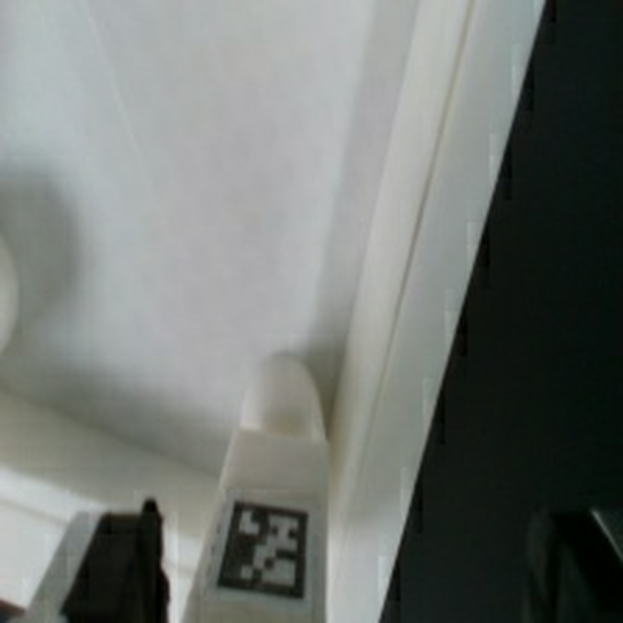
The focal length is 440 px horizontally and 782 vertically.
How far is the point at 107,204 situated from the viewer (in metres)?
0.145

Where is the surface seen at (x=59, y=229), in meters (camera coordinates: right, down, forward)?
(-0.084, -0.014, 0.145)

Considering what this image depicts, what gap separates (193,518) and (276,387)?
0.122ft

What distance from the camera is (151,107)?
0.141 meters

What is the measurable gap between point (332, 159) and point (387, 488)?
68 mm

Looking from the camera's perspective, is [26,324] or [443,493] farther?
[443,493]

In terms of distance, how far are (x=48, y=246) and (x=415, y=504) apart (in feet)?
0.495

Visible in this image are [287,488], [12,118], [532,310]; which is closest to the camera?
[287,488]

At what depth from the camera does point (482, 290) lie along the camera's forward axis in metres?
0.172

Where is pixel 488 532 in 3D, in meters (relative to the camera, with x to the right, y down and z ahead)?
(0.077, 0.057, 0.198)

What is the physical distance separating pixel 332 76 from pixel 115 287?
8.4 cm

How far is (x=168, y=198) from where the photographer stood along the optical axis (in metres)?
0.147

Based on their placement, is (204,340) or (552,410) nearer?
(204,340)

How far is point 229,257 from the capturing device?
154 millimetres

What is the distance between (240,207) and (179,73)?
30 millimetres

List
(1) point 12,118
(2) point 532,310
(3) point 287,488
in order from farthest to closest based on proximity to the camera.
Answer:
(2) point 532,310 > (1) point 12,118 > (3) point 287,488

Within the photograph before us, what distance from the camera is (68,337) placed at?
0.497ft

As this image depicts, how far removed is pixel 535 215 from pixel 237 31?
0.116m

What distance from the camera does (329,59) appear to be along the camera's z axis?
145mm

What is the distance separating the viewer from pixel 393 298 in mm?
141

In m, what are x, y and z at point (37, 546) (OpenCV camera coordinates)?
(-0.088, 0.043, 0.139)

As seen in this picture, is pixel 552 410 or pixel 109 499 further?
pixel 552 410

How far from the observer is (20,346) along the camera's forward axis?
0.491ft
